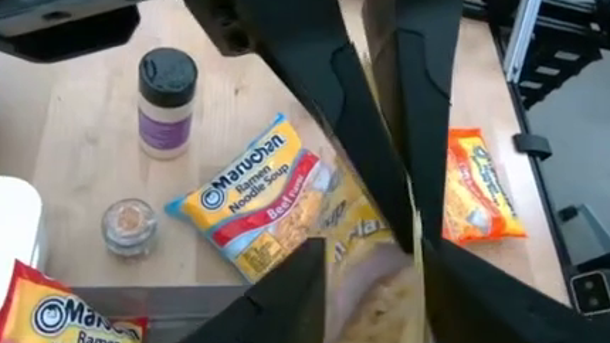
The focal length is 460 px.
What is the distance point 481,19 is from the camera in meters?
0.689

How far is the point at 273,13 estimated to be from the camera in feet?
0.321

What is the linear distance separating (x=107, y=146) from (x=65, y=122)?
0.143ft

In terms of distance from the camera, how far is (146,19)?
0.512 meters

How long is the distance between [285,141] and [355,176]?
1.071ft

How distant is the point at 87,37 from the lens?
0.135 metres

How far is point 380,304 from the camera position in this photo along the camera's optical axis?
114 millimetres

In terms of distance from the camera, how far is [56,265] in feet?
1.246

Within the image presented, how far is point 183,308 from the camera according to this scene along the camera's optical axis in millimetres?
366

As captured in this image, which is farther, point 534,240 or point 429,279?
point 534,240

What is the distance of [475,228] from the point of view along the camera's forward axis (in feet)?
1.544

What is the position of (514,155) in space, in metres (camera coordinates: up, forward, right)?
(0.021, 0.587, 0.274)

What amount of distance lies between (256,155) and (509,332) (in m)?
0.370

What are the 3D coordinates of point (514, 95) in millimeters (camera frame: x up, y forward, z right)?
(108, 640, 299)

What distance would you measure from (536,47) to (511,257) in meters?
0.404

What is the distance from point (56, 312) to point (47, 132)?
20.6 centimetres

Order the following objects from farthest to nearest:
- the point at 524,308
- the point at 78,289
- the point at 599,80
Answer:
the point at 599,80 > the point at 78,289 > the point at 524,308

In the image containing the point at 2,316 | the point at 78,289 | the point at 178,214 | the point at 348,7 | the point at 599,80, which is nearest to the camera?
the point at 2,316

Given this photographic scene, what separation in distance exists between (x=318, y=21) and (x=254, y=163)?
0.325 m

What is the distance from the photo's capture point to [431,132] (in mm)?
106

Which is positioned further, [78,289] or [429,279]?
[78,289]

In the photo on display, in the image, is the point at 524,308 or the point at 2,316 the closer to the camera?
the point at 524,308

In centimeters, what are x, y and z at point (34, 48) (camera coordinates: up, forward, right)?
(3.3, 12.7, -7.3)
